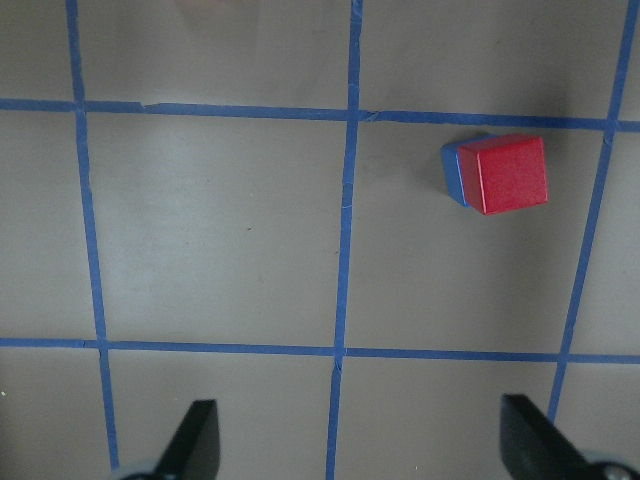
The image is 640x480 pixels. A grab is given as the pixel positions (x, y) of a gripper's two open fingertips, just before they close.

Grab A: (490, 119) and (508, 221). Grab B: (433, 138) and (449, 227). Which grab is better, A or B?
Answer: A

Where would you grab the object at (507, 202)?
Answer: [[488, 126], [498, 217]]

